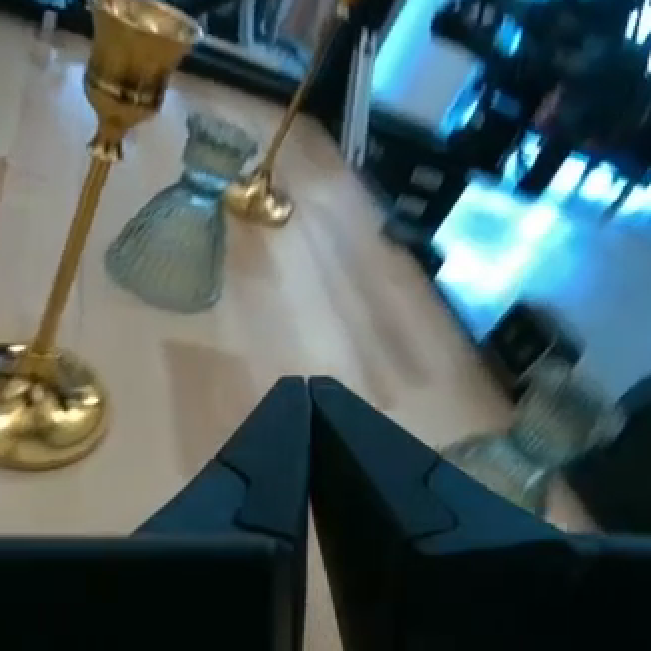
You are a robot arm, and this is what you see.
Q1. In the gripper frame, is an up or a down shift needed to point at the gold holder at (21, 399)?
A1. down

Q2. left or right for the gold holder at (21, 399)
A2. left

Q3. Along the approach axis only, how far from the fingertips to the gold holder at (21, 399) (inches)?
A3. 5.1

